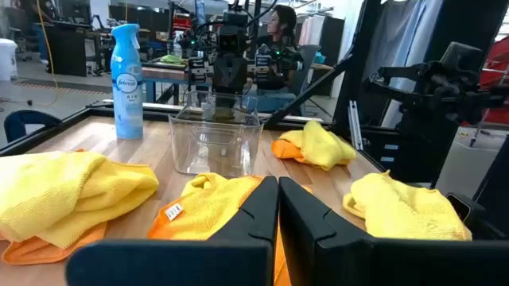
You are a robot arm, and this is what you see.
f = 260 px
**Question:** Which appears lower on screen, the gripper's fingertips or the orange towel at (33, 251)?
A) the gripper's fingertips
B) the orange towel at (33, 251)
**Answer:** B

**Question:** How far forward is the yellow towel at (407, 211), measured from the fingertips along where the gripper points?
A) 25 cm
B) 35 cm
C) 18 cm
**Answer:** C

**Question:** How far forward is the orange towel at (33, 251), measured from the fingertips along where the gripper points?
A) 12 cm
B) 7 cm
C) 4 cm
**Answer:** A

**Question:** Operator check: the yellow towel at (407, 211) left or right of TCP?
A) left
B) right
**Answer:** B

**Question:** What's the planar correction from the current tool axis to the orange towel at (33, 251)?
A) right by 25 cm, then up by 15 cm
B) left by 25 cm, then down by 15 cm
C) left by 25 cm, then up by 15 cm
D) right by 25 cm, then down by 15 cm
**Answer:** B

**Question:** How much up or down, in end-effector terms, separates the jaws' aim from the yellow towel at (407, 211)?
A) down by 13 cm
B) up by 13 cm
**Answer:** A

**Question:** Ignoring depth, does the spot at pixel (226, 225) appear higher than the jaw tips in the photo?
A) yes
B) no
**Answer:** B

